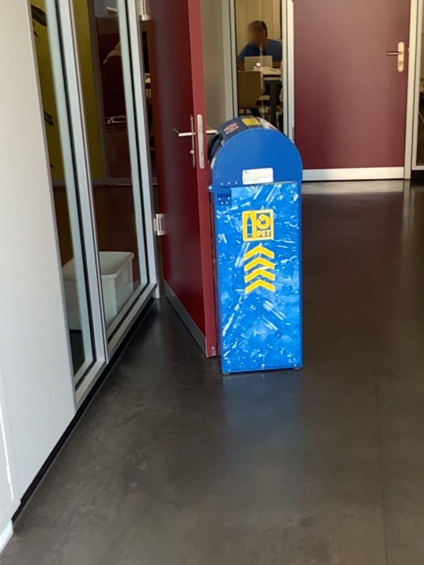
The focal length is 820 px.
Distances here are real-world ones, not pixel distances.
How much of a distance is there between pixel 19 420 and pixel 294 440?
1.04 meters

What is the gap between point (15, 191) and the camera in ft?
8.74

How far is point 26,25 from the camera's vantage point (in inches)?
108

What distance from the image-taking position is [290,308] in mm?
3607

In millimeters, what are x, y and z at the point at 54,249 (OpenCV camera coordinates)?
(-587, -121, 3045)

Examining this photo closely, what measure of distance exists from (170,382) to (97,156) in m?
1.32

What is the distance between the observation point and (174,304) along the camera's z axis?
436 centimetres

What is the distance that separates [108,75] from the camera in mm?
4228

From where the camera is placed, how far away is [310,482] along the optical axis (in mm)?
2814

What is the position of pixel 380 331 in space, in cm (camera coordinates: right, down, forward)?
(81, 24, 402)

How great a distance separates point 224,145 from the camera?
3409mm

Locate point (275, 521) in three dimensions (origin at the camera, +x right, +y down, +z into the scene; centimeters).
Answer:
(20, 76, 261)

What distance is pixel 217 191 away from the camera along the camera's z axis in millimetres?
3463

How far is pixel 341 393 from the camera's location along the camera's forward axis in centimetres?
344
